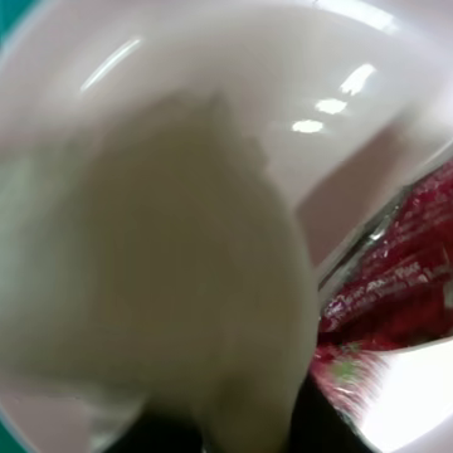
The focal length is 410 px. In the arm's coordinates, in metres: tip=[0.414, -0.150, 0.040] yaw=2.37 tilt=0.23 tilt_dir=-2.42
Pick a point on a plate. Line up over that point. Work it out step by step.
Plate: pixel (335, 68)
Spot straight below the gripper: (238, 372)
Error right in the image: about 0.027 m
Error up in the image: about 0.072 m
Image right, in the arm's axes = (cos(yaw), sin(yaw)) = (cos(2.37), sin(2.37)) = (-0.717, 0.697)
Image up, in the arm's axes = (-sin(yaw), cos(yaw)) = (-0.697, -0.717)
Move = error right * image right + error up * image up = 0.027 * (-0.717, 0.697) + 0.072 * (-0.697, -0.717) = (-0.070, -0.033) m
Target = tip + move = (0.414, -0.150) + (-0.070, -0.033) = (0.344, -0.183) m
Length of the move = sqrt((-0.070)^2 + (-0.033)^2) = 0.077 m
Lined up to begin with (within 0.02 m)? 0.077 >= 0.02, so no
